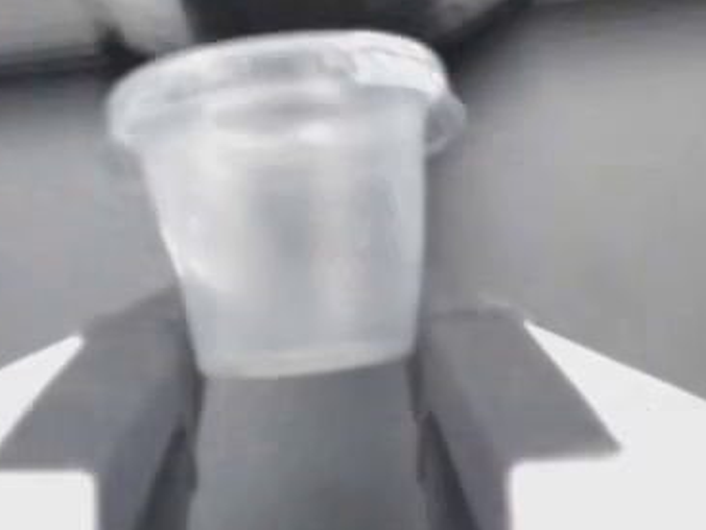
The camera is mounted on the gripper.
From the lens, the spot at (574, 54) is about 51.0 cm away.
The range from the camera to the spot at (505, 120) is 47.5 cm.
Comparing the spot at (315, 446) and the spot at (624, 41), the more distant object is the spot at (624, 41).
